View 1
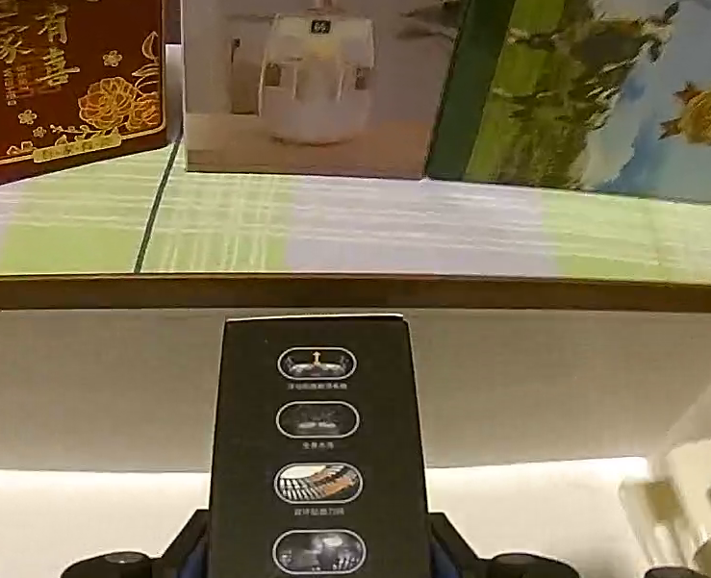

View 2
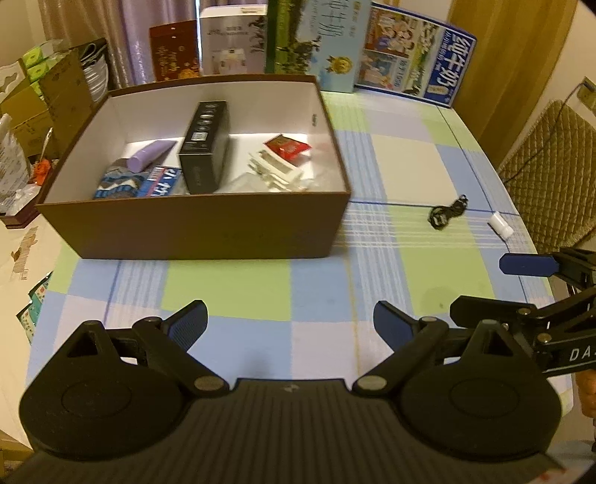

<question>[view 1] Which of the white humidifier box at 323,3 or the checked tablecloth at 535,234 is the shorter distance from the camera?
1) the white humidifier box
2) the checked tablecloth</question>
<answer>1) the white humidifier box</answer>
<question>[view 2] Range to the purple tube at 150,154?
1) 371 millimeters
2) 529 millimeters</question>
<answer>1) 371 millimeters</answer>
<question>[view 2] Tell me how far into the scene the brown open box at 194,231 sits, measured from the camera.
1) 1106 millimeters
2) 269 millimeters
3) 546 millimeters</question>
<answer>2) 269 millimeters</answer>
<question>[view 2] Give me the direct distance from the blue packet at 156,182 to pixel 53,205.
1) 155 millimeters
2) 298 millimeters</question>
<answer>1) 155 millimeters</answer>
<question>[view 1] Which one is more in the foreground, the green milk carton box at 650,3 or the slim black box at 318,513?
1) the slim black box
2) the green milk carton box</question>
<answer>1) the slim black box</answer>
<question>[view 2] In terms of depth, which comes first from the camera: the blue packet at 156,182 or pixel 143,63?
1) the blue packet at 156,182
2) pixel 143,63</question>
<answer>1) the blue packet at 156,182</answer>
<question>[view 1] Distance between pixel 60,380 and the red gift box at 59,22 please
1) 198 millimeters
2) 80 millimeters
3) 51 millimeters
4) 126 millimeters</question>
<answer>1) 198 millimeters</answer>
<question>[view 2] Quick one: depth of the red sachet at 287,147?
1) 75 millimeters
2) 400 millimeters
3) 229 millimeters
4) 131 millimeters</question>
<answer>2) 400 millimeters</answer>
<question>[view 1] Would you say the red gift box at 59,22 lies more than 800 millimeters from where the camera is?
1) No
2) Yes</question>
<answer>1) No</answer>
